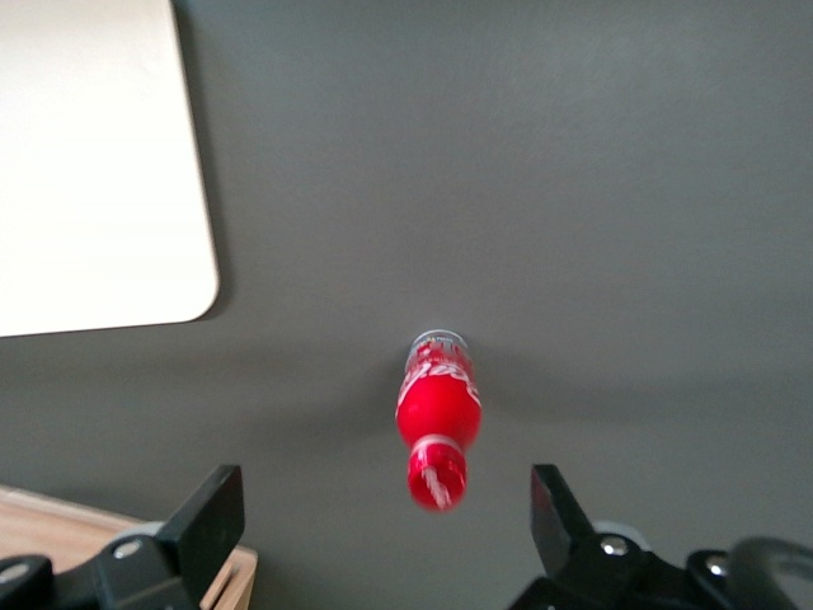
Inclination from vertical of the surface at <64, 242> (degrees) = 90
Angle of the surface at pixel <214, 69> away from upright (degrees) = 90
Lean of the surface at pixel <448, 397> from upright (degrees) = 16
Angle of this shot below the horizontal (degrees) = 78
